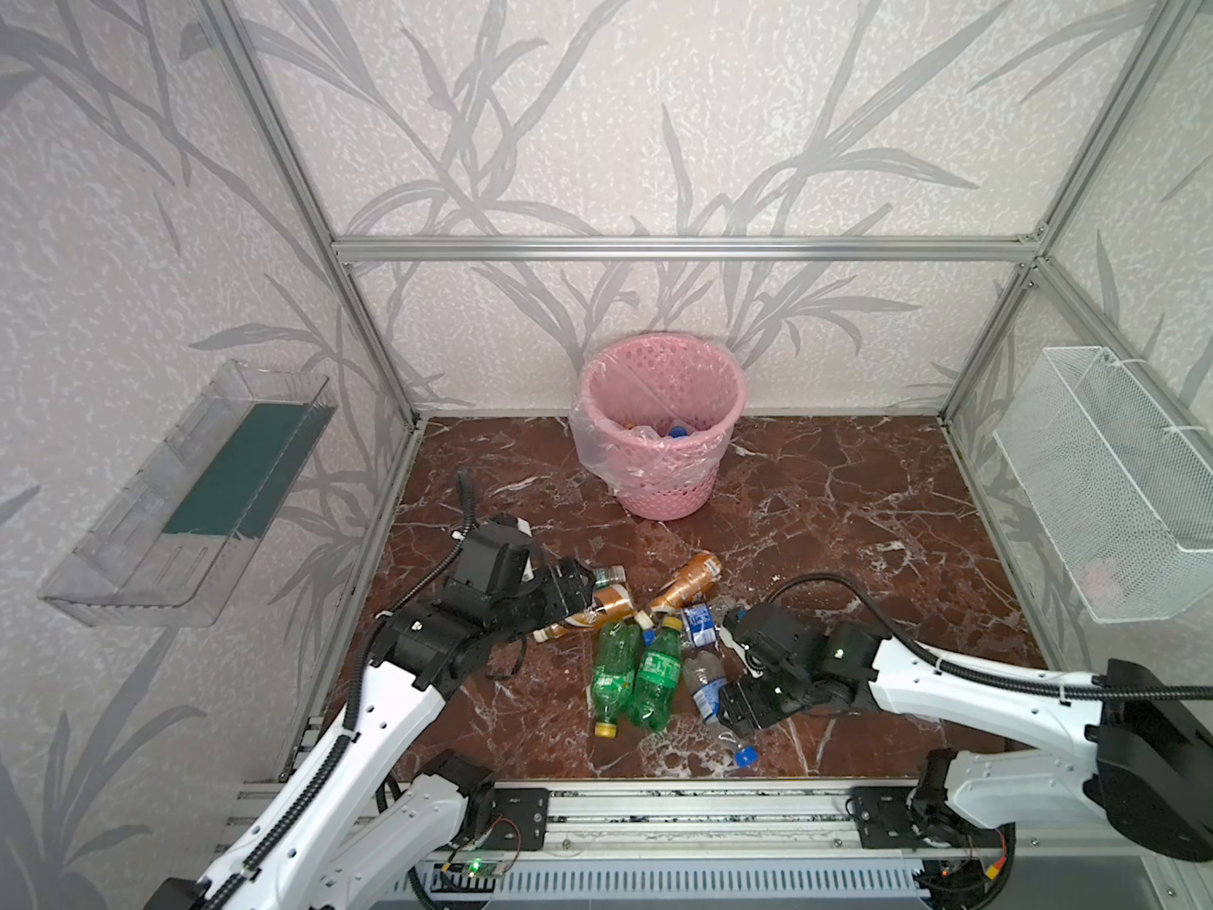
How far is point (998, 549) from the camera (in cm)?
106.2
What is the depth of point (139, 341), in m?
0.631
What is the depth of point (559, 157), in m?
0.881
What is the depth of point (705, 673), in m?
0.851
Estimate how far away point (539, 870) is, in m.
0.716
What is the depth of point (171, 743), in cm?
66.9
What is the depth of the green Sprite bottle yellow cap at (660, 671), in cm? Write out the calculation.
Real span: about 16.6 cm
Edge pixels: (649, 728), (670, 614)
Span in the image = sqrt((670 - 649)^2 + (728 - 614)^2) = 116 px
Focal length: about 570 px
Depth = focal length * real span / span in the image = 570 * 16.6 / 116 = 81.6 cm
